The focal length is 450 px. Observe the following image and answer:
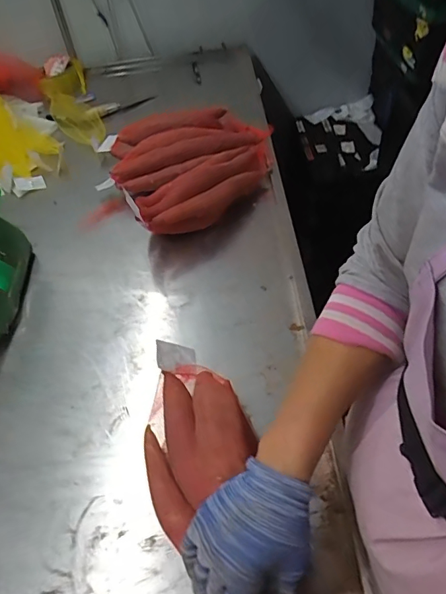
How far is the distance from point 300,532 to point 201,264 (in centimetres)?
47.7

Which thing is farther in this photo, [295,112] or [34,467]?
[295,112]

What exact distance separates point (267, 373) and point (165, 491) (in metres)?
0.20

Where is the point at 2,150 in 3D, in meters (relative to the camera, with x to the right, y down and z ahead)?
(-0.536, -0.359, 1.073)

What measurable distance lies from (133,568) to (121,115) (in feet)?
3.29

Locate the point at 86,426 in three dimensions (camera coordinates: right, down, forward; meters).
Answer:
(-0.170, 0.160, 0.554)

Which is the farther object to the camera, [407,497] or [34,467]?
[34,467]

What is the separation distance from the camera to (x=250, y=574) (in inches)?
12.40

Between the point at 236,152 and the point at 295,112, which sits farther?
the point at 295,112

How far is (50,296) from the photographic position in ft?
2.32

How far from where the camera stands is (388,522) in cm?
34.2

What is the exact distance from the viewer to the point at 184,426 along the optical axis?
0.48 meters

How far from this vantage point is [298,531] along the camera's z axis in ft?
1.09

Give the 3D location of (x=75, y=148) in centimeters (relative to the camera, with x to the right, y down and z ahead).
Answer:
(-33.1, -33.4, 99.2)

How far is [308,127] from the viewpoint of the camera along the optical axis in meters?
1.43

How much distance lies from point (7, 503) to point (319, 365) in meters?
0.38

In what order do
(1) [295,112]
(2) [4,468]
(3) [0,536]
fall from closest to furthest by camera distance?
(3) [0,536]
(2) [4,468]
(1) [295,112]

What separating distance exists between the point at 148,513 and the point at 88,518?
0.07 m

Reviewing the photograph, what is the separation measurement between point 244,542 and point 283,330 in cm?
32.8

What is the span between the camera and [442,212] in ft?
0.89

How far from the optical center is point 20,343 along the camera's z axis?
0.65 m

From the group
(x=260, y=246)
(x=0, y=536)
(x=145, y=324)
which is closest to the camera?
(x=0, y=536)

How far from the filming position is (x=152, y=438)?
0.49 m
